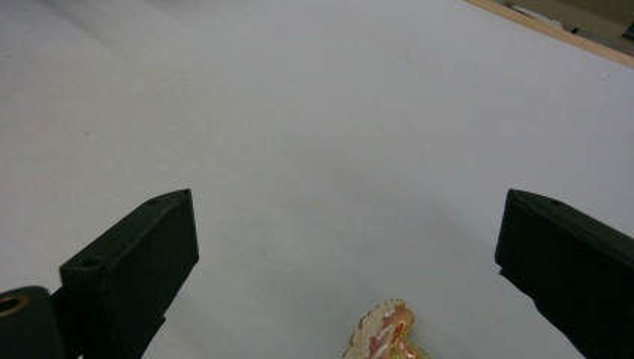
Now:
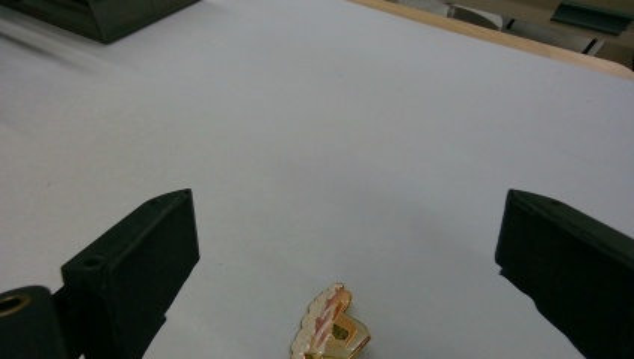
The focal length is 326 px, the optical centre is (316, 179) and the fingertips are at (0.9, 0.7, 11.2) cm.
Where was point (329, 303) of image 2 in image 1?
[387, 321]
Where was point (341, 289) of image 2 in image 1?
[401, 307]
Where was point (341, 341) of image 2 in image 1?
out of view
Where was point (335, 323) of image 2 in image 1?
[394, 348]
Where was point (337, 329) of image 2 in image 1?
[396, 355]
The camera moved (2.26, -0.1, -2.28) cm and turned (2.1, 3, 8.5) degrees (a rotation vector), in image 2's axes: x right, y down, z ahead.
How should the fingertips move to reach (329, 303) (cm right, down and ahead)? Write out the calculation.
Match in image 1: (387, 321)
Lens distortion: small
Without the rotation = (387, 321) rotated by (-2.1, -3, -8.5) degrees = (391, 323)
Parallax in x = 391 - 329 = 62 px
Pixels from centre = 391 - 316 = 75 px
Depth = (focal length * move right - pixels from centre * move ahead) / parallax = (326 * 2.26 - 75 * (-2.28)) / 62 = (736.76 - (-171)) / 62 = 907.76 / 62 = 14.6 cm
Right of the camera = (x - centre x) * depth / focal length = (329 - 316) * 14.6 / 326 = 0.6 cm
Down from the camera = (y - centre y) * depth / focal length = (303 - 179) * 14.6 / 326 = 5.6 cm
Offset = (right, down, depth) - fingertips = (0.6, 5.6, 14.6) - (0.9, 0.7, 11.2) = (-0.3, 4.9, 3.4) cm
Would closing now pinch that exact spot? no
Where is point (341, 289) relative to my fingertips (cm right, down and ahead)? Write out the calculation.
Match in image 1: (401, 307)
Lens distortion: small
Without the rotation = (401, 307) rotated by (-2.1, -3, -8.5) degrees = (403, 306)
Parallax in x = 403 - 341 = 62 px
Pixels from centre = 403 - 316 = 87 px
Depth = (focal length * move right - pixels from centre * move ahead) / parallax = (326 * 2.26 - 87 * (-2.28)) / 62 = (736.76 - (-198.36)) / 62 = 935.12 / 62 = 15.1 cm
Right of the camera = (x - centre x) * depth / focal length = (341 - 316) * 15.1 / 326 = 1.2 cm
Down from the camera = (y - centre y) * depth / focal length = (289 - 179) * 15.1 / 326 = 5.1 cm
Offset = (right, down, depth) - fingertips = (1.2, 5.1, 15.1) - (0.9, 0.7, 11.2) = (0.3, 4.4, 3.9) cm
Would closing now pinch that exact spot? no
